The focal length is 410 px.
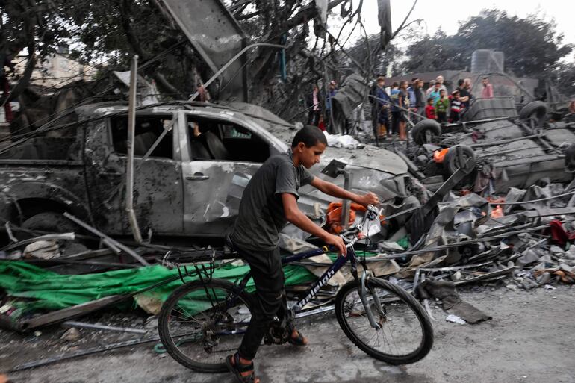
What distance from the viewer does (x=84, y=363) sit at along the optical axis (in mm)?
3252

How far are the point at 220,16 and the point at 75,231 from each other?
4766 mm

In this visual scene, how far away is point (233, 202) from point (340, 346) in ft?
6.76

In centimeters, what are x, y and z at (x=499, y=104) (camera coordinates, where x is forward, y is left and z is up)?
(928, -485, 199)

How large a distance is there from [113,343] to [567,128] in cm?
874

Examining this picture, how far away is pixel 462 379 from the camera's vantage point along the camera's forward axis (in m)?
2.82

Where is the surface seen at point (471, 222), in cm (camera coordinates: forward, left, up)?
(471, -213, -35)

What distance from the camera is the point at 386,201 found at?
4812 mm

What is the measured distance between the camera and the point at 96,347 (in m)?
3.46

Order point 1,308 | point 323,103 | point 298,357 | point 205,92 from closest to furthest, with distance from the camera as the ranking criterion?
point 298,357 < point 1,308 < point 205,92 < point 323,103

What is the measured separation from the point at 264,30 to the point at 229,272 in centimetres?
607

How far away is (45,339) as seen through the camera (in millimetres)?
3627

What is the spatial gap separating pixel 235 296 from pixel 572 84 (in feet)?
94.6

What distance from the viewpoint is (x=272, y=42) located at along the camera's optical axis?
784cm

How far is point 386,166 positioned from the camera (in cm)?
492

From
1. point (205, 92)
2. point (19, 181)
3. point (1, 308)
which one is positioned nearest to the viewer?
point (1, 308)

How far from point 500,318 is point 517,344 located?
42 centimetres

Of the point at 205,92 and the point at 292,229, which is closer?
the point at 292,229

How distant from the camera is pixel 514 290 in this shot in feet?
13.4

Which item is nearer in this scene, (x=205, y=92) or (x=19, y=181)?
(x=19, y=181)

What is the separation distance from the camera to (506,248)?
4461 mm

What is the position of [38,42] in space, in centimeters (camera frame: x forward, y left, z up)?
(739, 452, 271)

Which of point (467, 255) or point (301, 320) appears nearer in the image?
point (301, 320)
